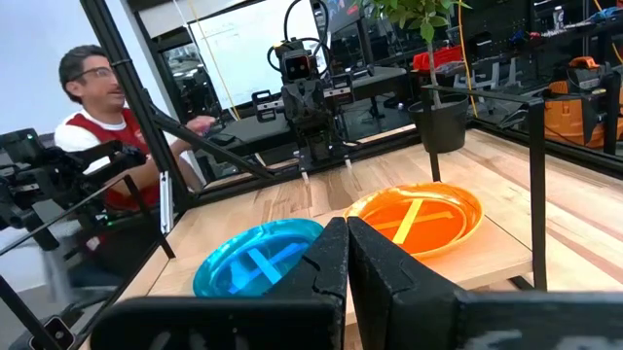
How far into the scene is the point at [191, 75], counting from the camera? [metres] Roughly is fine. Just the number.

3.21

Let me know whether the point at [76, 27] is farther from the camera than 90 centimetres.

Yes

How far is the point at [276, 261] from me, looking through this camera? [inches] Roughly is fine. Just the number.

14

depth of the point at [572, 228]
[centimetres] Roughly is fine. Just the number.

35

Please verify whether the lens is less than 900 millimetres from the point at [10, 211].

Yes

